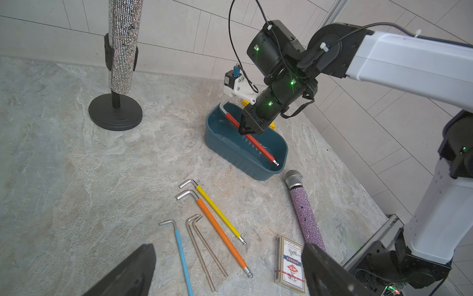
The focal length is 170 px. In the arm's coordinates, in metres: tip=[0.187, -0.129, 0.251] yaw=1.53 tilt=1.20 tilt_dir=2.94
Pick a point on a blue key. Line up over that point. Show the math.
Blue key: at (182, 255)
Going straight down, the gripper lands at: (175, 282)
Gap right in the image ~ 0.004 m
Gap up in the image ~ 0.034 m
Image right, in the arm's axes = (cos(yaw), sin(yaw)) = (cos(1.53), sin(1.53)) = (0.041, 0.999)
Image up, in the arm's axes = (-sin(yaw), cos(yaw)) = (-0.999, 0.041)
Move = gap right * image right + gap up * image up = 0.004 * (0.041, 0.999) + 0.034 * (-0.999, 0.041) = (-0.034, 0.005) m
New position = tip + move = (0.187, -0.129) + (-0.034, 0.005) = (0.153, -0.124) m
Length of the move = sqrt((-0.034)**2 + 0.005**2) = 0.034 m
Lined up already (within 0.02 m)? 0.034 >= 0.02, so no
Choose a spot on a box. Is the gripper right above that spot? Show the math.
Box: at (229, 154)
Going straight down, the gripper lands at: (175, 282)
Gap right in the image ~ 0.079 m
Gap up in the image ~ 0.247 m
Image right, in the arm's axes = (cos(yaw), sin(yaw)) = (cos(1.53), sin(1.53)) = (0.041, 0.999)
Image up, in the arm's axes = (-sin(yaw), cos(yaw)) = (-0.999, 0.041)
Move = gap right * image right + gap up * image up = 0.079 * (0.041, 0.999) + 0.247 * (-0.999, 0.041) = (-0.244, 0.089) m
New position = tip + move = (0.187, -0.129) + (-0.244, 0.089) = (-0.057, -0.040) m
Length of the move = sqrt((-0.244)**2 + 0.089**2) = 0.260 m
Lined up (within 0.02 m)? 0.260 >= 0.02, so no
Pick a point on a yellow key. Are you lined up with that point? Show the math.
Yellow key: at (218, 212)
Going straight down, the gripper lands at: (175, 282)
Gap right in the image ~ 0.063 m
Gap up in the image ~ 0.113 m
Image right, in the arm's axes = (cos(yaw), sin(yaw)) = (cos(1.53), sin(1.53)) = (0.041, 0.999)
Image up, in the arm's axes = (-sin(yaw), cos(yaw)) = (-0.999, 0.041)
Move = gap right * image right + gap up * image up = 0.063 * (0.041, 0.999) + 0.113 * (-0.999, 0.041) = (-0.110, 0.068) m
New position = tip + move = (0.187, -0.129) + (-0.110, 0.068) = (0.077, -0.061) m
Length of the move = sqrt((-0.110)**2 + 0.068**2) = 0.129 m
Lined up (within 0.02 m)? 0.129 >= 0.02, so no
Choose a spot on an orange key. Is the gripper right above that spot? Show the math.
Orange key: at (219, 231)
Going straight down, the gripper lands at: (175, 282)
Gap right in the image ~ 0.068 m
Gap up in the image ~ 0.078 m
Image right, in the arm's axes = (cos(yaw), sin(yaw)) = (cos(1.53), sin(1.53)) = (0.041, 0.999)
Image up, in the arm's axes = (-sin(yaw), cos(yaw)) = (-0.999, 0.041)
Move = gap right * image right + gap up * image up = 0.068 * (0.041, 0.999) + 0.078 * (-0.999, 0.041) = (-0.075, 0.071) m
New position = tip + move = (0.187, -0.129) + (-0.075, 0.071) = (0.112, -0.058) m
Length of the move = sqrt((-0.075)**2 + 0.071**2) = 0.103 m
Lined up (within 0.02 m)? 0.103 >= 0.02, so no
